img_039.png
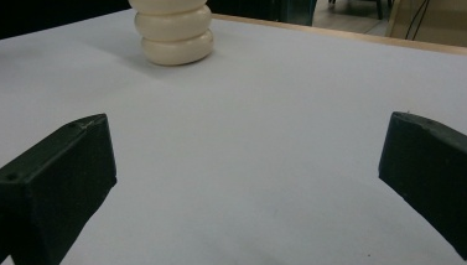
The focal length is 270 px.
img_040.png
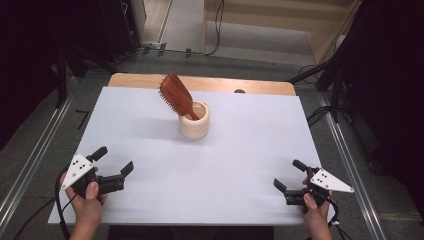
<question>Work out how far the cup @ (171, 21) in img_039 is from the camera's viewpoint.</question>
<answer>0.321 m.</answer>
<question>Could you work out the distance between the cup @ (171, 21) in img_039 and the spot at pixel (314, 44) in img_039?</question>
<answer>approx 0.213 m</answer>
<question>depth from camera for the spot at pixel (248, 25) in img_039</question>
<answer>0.504 m or so.</answer>
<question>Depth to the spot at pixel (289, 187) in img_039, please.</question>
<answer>Close to 0.180 m.</answer>
